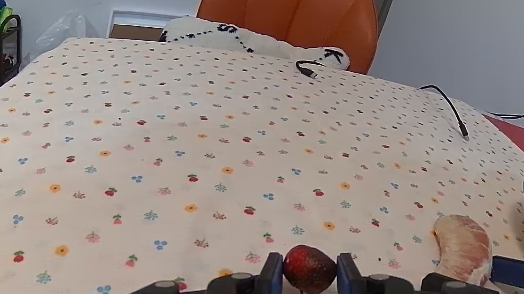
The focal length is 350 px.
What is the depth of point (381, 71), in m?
1.773
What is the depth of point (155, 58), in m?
0.380
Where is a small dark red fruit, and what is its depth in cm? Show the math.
Pixel: (309, 270)
Opposite edges: (285, 257), (325, 290)
Apparent size = sqrt((325 - 285)^2 + (290 - 257)^2) = 52 px
True size ≈ 2.3 cm
Depth = focal length * true size / apparent size = 350 * 2.3 / 52 = 15.5 cm
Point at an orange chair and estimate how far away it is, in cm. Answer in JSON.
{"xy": [290, 6], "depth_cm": 87.8}
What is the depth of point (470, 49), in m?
1.212
